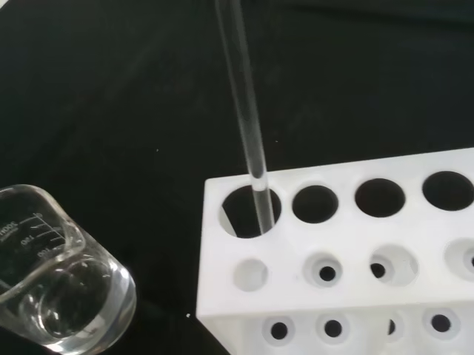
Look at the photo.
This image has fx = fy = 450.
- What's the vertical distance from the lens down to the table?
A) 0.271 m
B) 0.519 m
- A)
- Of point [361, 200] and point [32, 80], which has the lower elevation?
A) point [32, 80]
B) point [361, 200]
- A)
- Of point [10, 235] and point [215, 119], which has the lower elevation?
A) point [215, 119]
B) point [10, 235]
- A)
